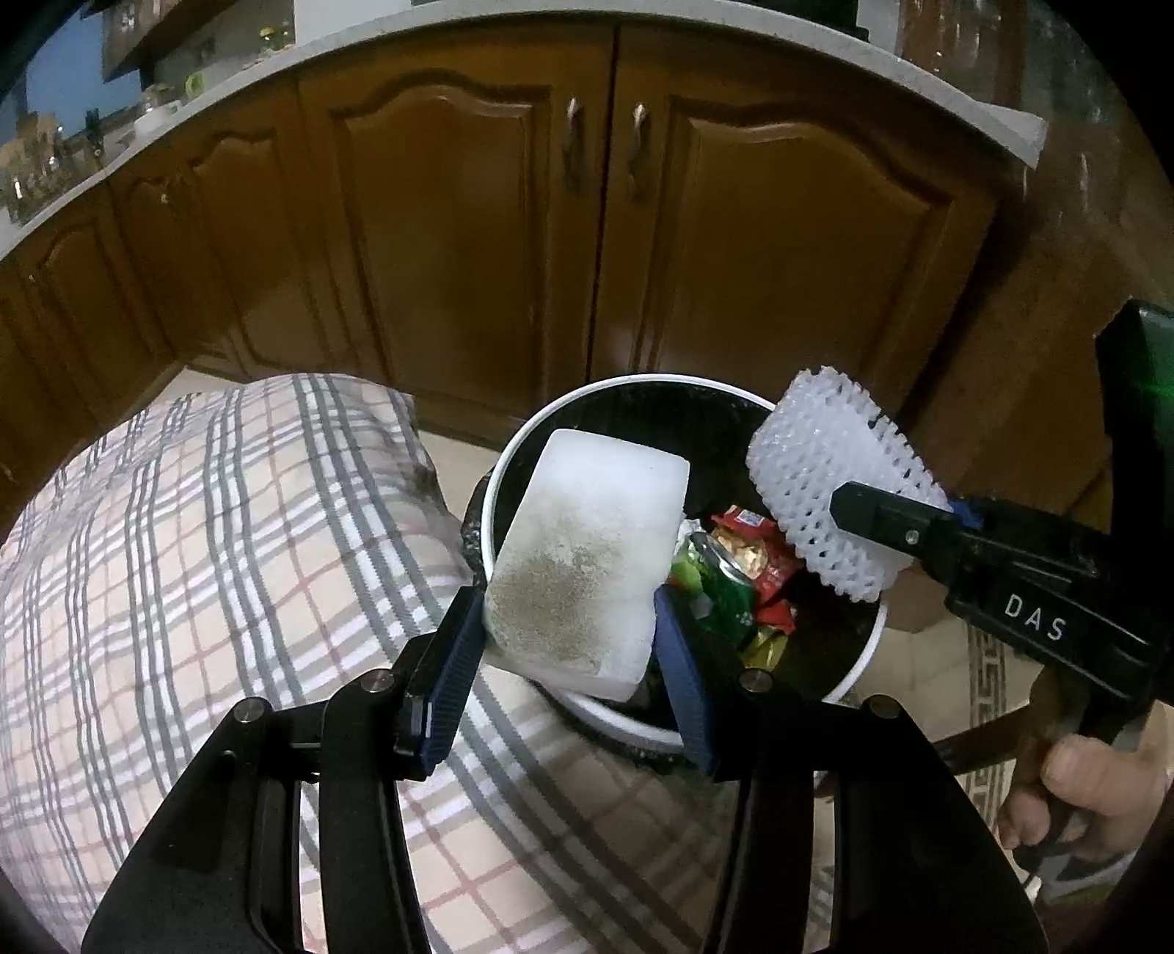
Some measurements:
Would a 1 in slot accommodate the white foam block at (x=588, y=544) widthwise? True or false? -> False
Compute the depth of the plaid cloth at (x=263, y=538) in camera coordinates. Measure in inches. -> 7.9 in
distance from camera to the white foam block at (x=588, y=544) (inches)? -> 4.9 in
